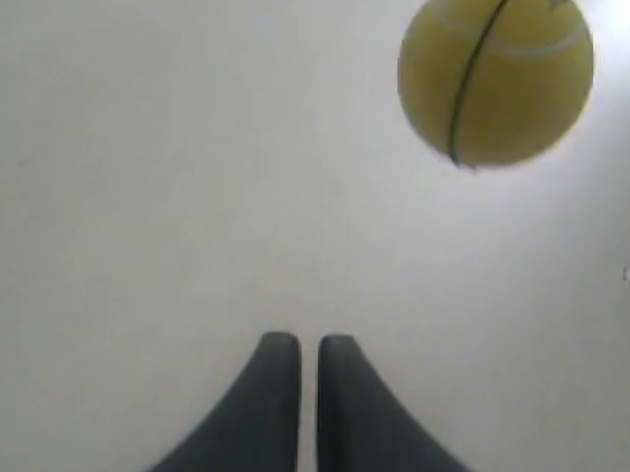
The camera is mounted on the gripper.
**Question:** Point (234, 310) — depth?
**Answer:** 34.6 centimetres

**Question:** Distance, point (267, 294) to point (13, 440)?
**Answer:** 12.7 centimetres

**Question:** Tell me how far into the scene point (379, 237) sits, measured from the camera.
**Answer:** 39.6 centimetres

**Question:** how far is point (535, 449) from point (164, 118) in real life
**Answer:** 28.1 centimetres

